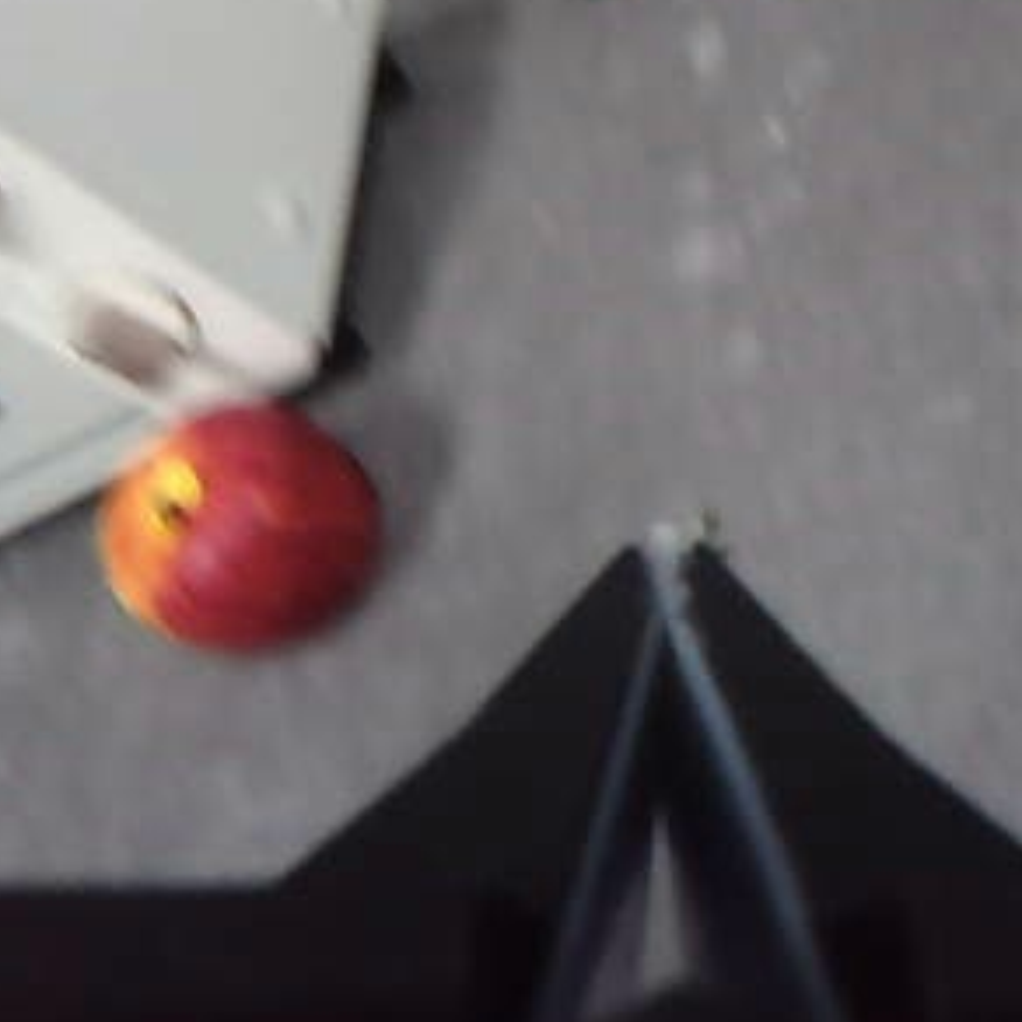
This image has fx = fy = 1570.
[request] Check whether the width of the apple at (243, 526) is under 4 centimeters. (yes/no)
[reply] no
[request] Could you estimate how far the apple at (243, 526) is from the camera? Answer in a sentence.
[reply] Relative to the camera, the apple at (243, 526) sits at a depth of 17.1 inches.
